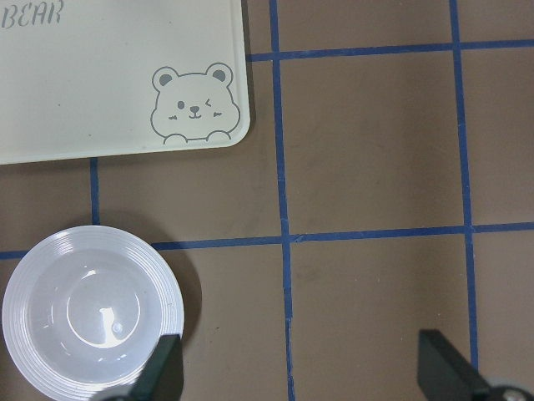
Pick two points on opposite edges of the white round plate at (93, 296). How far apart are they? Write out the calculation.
Actual span ≈ 22.3 cm
Edge pixels: (23, 373), (151, 248)
Span in the image = √((151 - 23)² + (373 - 248)²) = 179 px
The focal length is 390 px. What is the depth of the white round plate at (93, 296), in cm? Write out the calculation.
Depth = focal length · actual span / span in the image = 390 · 22.3 / 179 = 48.6 cm
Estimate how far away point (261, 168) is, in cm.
50.5
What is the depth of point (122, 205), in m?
0.505
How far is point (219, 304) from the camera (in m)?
0.503
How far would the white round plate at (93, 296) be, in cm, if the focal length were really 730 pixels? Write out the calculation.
Depth = focal length · actual span / span in the image = 730 · 22.3 / 179 = 90.9 cm
